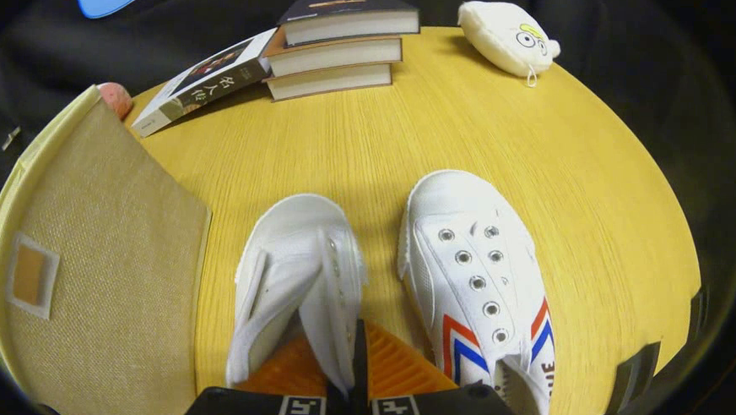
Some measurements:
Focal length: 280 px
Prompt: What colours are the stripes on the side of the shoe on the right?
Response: The stripes are red and blue.

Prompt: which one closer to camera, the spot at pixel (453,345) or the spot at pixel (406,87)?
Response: the spot at pixel (453,345)

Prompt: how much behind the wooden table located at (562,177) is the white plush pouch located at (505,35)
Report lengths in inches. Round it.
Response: 2 in

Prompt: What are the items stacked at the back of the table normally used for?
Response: They are normally used for reading.

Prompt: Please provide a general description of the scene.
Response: A pair of canvas shoes rests on a wooden surface, with the gripper reaching into the left shoe. Several books are at the back, a fabric-covered box stands on the left, and a soft item with a cartoon face lies at the upper right. The surroundings are dark.

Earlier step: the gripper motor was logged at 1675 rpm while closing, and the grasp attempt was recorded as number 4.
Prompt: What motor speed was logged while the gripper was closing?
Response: The logged motor speed was 1675 rpm.

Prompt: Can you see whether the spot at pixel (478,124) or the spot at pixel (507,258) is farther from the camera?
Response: the spot at pixel (478,124)

